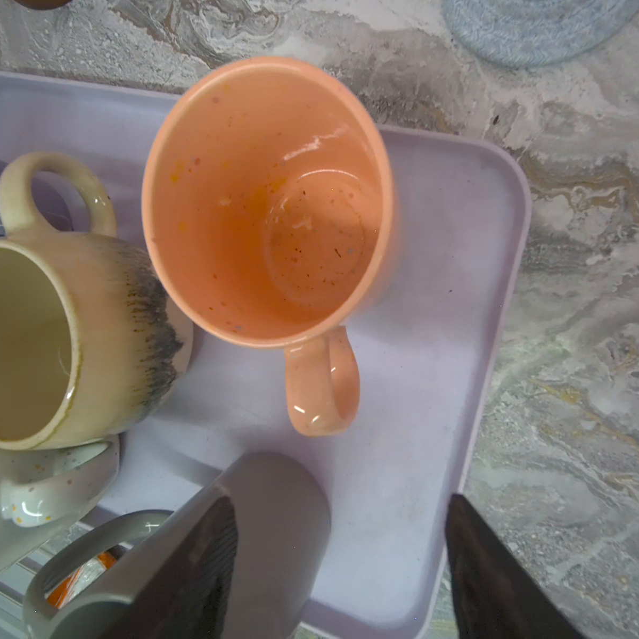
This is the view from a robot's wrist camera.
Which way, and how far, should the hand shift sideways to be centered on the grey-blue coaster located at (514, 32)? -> 3.5 in right.
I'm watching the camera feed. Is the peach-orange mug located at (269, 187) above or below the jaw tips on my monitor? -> Above.
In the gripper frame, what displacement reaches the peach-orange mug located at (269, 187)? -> 1.5 in left; 2.3 in up; 5.5 in forward.
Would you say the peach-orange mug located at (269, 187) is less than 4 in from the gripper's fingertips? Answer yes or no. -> No.
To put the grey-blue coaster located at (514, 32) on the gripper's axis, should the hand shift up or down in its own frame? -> Up.
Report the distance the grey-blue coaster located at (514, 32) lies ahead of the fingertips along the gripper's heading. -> 6.3 in.
